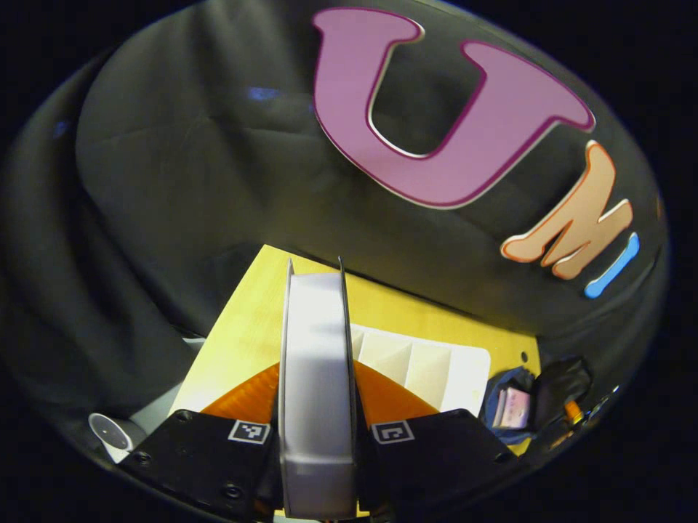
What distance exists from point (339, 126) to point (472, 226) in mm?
259

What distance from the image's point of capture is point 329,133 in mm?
273

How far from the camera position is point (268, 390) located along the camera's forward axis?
3.57 inches

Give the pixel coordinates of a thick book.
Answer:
(316, 326)

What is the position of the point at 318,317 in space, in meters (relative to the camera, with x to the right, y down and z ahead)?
(-0.016, 0.035, 0.124)

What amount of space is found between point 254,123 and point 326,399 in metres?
0.366

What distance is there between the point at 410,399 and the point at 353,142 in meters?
0.313

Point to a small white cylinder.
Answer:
[109, 434]

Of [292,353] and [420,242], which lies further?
[420,242]

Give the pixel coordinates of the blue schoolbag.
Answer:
(497,409)

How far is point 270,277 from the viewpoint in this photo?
1.630 ft

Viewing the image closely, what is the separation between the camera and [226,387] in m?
0.307

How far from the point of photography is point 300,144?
292 millimetres

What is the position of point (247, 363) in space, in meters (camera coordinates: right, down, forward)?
(-0.178, 0.212, 0.355)

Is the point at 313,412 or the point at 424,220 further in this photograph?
the point at 424,220

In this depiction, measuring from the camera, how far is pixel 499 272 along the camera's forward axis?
0.398 meters

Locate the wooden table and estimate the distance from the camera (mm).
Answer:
(241, 341), 379 mm

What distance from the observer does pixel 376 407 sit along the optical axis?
0.081m

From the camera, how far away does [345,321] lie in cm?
12.3

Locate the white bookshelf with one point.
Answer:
[430,362]

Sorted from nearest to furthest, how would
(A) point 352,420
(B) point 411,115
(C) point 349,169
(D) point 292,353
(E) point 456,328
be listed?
(A) point 352,420, (D) point 292,353, (B) point 411,115, (C) point 349,169, (E) point 456,328

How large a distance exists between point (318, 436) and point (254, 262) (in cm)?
48.7
